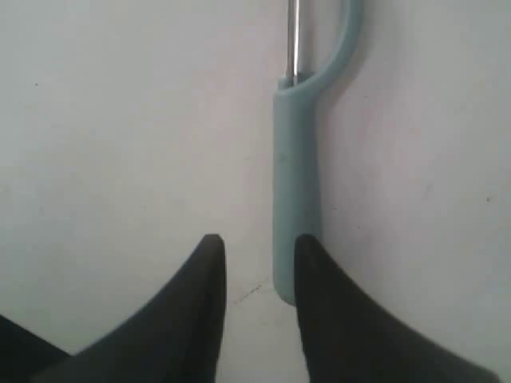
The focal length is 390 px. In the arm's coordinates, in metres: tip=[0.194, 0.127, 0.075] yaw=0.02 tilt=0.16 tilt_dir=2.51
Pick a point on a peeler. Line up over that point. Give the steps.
Peeler: pixel (295, 176)
Where the gripper would land: (272, 217)
Offset right in the image ≈ 0.009 m
Offset up in the image ≈ 0.020 m
Image right, in the arm's axes = (cos(yaw), sin(yaw)) = (cos(0.02), sin(0.02)) = (1.000, 0.020)
Image up, in the arm's axes = (-sin(yaw), cos(yaw)) = (-0.020, 1.000)
Move = offset right × image right + offset up × image up = 0.009 × (1.000, 0.020) + 0.020 × (-0.020, 1.000) = (0.009, 0.020) m
Target = tip + move = (0.194, 0.127) + (0.009, 0.020) = (0.203, 0.147) m
Distance to move = √(0.009² + 0.020²) = 0.022 m
Lined up before the move (within 0.02 m)? 0.022 ≥ 0.02, so no
